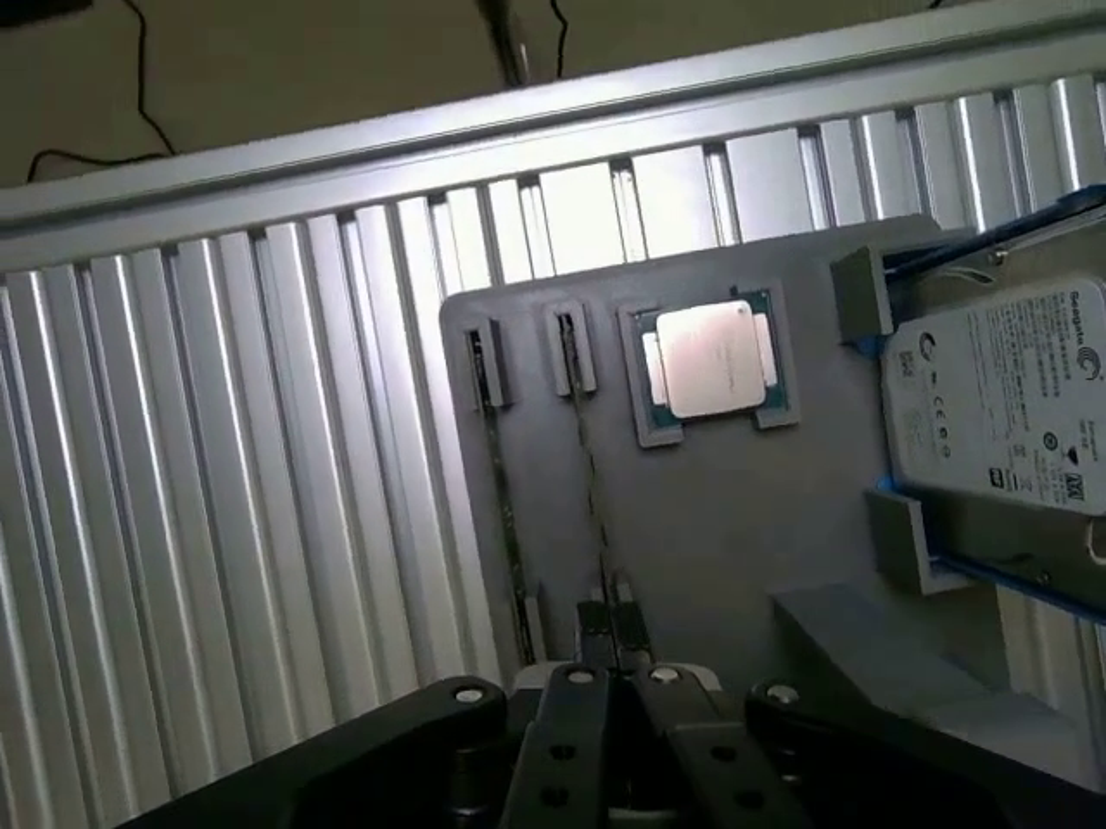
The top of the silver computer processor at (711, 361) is 2.3 cm above the work surface.
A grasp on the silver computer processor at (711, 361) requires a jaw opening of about 3.9 cm.
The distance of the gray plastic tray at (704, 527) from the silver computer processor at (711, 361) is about 6.8 cm.
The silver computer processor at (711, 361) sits 26.4 cm from the camera.
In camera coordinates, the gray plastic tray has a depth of 27.9 cm.
